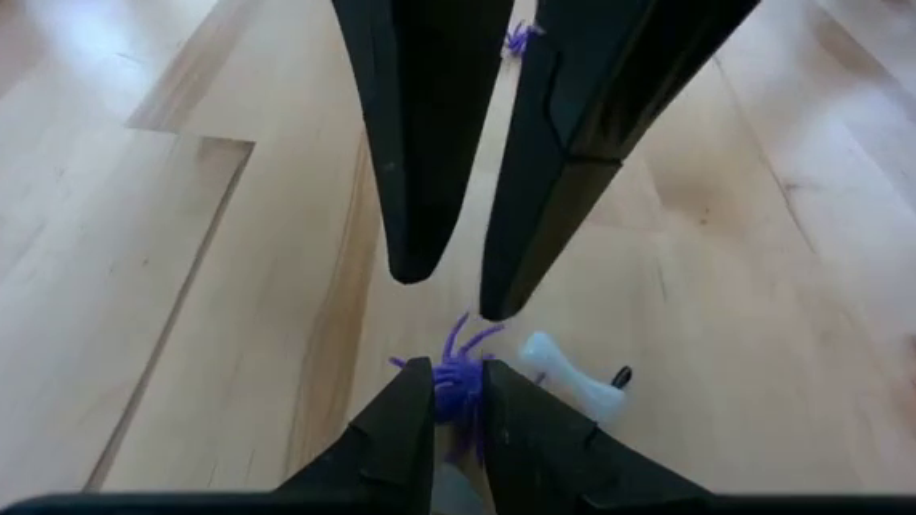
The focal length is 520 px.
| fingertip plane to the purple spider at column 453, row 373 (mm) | 6 |
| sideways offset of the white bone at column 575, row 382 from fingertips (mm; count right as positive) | 27 |
